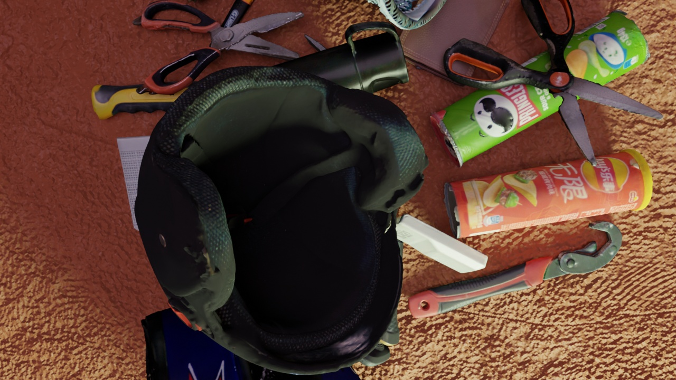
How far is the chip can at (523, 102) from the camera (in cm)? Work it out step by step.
Opposite edges: (444, 141), (640, 30)
Actual size parallel to the image plane ~ 25.9 cm
Size in pixels = sqrt((640 - 444)**2 + (141 - 30)**2) = 225 px
Focal length ~ 480 px
Depth = focal length * actual size / size in pixels = 480 * 25.9 / 225 = 55.3 cm
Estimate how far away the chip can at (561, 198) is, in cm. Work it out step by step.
Opposite edges: (448, 214), (651, 176)
Actual size parallel to the image plane ~ 24.3 cm
Size in pixels = sqrt((651 - 448)**2 + (214 - 176)**2) = 207 px
Depth = focal length * actual size / size in pixels = 480 * 24.3 / 207 = 56.3 cm
